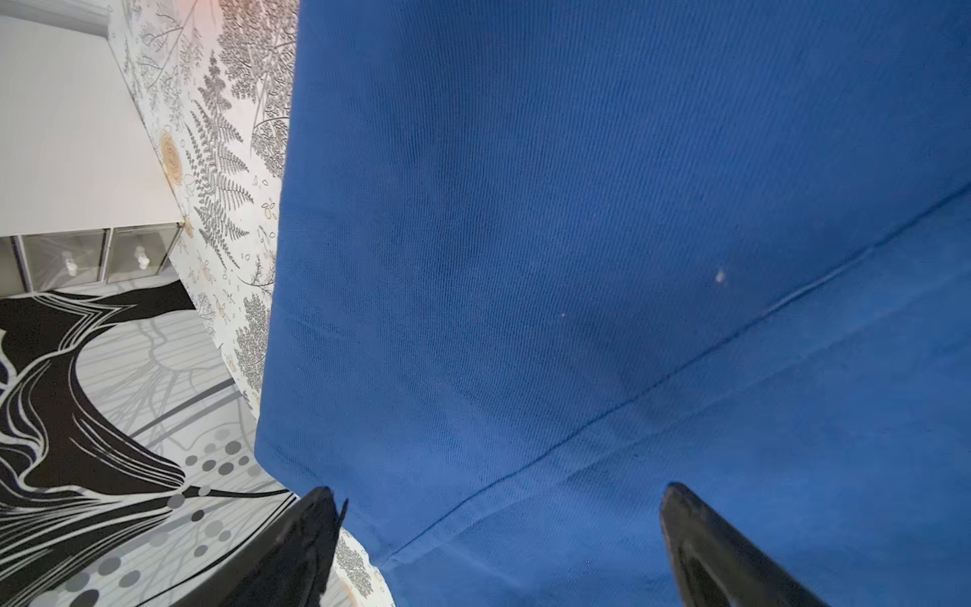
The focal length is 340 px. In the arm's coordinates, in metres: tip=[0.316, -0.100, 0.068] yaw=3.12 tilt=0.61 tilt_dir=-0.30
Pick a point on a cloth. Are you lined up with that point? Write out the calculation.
Cloth: pixel (625, 254)
Going straight down, the gripper lands at: (566, 399)
Gap right in the picture ≈ 0.017 m
Gap up in the picture ≈ 0.058 m
Picture right, in the arm's axes = (cos(yaw), sin(yaw)) = (cos(3.12), sin(3.12)) = (-1.000, 0.022)
Picture up, in the arm's axes = (-sin(yaw), cos(yaw)) = (-0.022, -1.000)
Move = gap right × picture right + gap up × picture up = 0.017 × (-1.000, 0.022) + 0.058 × (-0.022, -1.000) = (-0.018, -0.058) m
Target = tip + move = (0.316, -0.100) + (-0.018, -0.058) = (0.298, -0.158) m
Length of the move = √((-0.018)² + (-0.058)²) = 0.061 m
Lined up (within 0.02 m)? 0.061 ≥ 0.02, so no
